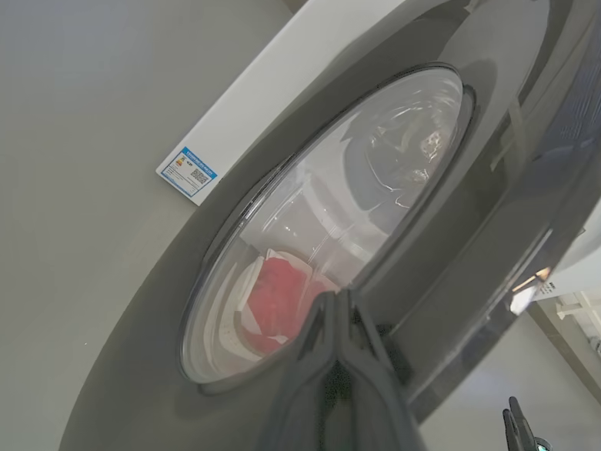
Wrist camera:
**Question:** The point at <103, 273> vs the point at <188, 194>: is the first one farther from the camera?
**Answer:** No.

**Question:** Is the distance from the camera to the point at <515, 385> smaller than the distance from the camera to the point at <18, 44>?
**Answer:** No.

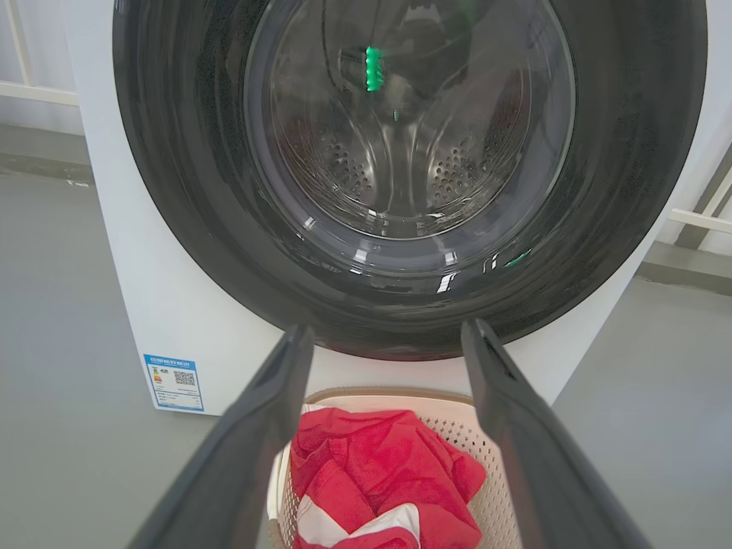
**Question:** The clothes seen at <377, 473> vs the point at <41, 322>: is the first one farther from the camera?
**Answer:** No.

**Question:** Is the distance from the camera to the point at <451, 301> smaller than the distance from the camera to the point at <83, 287>?
**Answer:** Yes.

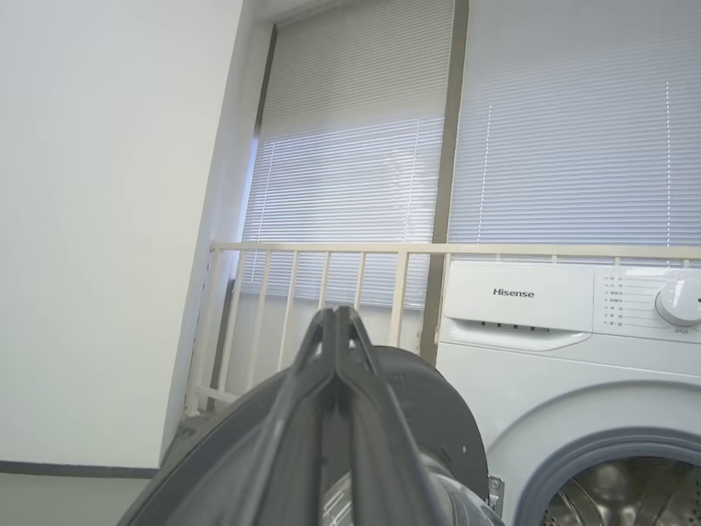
**Question:** The point at <514, 451> vs the point at <562, 116>: is the first one farther from the camera?
**Answer:** No.

**Question:** Is the distance from the camera to the point at <607, 391> smaller than the distance from the camera to the point at <461, 197>?
**Answer:** Yes.

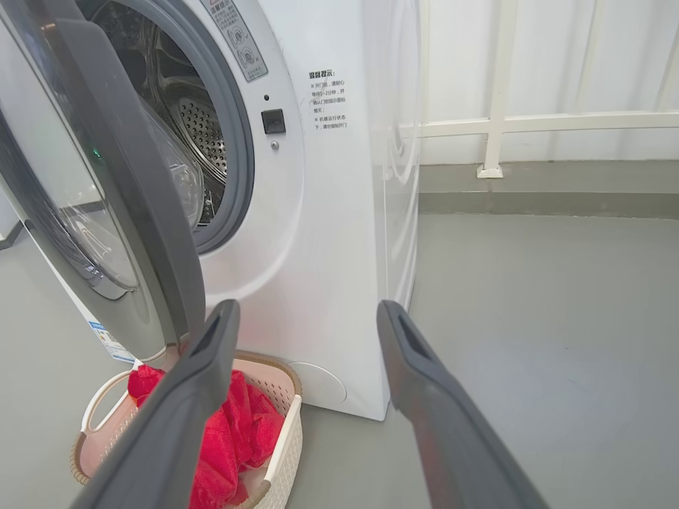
**Question:** The white railing seen at <552, 124> vs the steel drum seen at <197, 126>: is the first one farther from the camera?
**Answer:** Yes.

**Question:** Is the distance from the camera to the point at <213, 140> smaller than the distance from the camera to the point at <341, 360>?
**Answer:** No.

